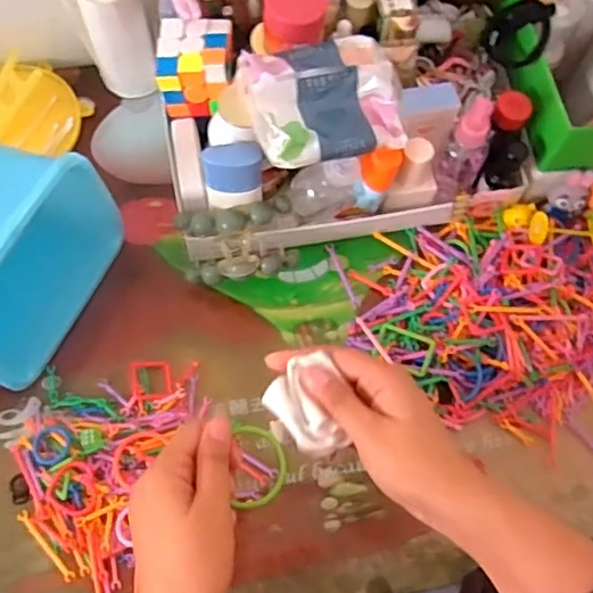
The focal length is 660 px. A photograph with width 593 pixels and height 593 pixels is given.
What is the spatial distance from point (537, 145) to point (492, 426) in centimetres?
23.6

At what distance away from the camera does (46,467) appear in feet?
1.66

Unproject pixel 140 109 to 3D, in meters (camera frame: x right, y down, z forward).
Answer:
(-0.154, -0.184, 0.646)

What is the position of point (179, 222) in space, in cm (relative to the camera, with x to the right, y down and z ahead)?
(-9.6, -6.0, 53.7)

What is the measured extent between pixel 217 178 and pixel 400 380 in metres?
0.22

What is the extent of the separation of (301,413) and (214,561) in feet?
0.32

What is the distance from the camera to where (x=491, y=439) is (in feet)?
1.77

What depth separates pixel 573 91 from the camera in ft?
1.87

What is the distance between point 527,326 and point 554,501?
13.7 centimetres

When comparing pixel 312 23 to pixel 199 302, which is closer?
pixel 312 23

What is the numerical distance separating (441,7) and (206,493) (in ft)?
1.53

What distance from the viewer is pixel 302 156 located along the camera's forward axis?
18.55 inches

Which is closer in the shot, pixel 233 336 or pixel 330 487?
pixel 330 487

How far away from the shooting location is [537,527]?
0.36 meters

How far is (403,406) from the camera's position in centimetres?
38.4

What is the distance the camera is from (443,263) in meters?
0.57

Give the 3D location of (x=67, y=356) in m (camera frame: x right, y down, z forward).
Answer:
(-0.192, 0.051, 0.550)

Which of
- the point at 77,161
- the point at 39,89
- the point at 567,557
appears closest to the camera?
the point at 567,557

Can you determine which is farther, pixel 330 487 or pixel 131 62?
pixel 131 62

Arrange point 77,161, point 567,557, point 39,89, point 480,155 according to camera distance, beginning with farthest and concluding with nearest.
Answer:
point 39,89, point 480,155, point 77,161, point 567,557

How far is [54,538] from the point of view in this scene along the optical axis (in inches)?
19.36

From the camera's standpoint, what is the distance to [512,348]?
54.2cm

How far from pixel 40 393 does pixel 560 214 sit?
1.547 ft
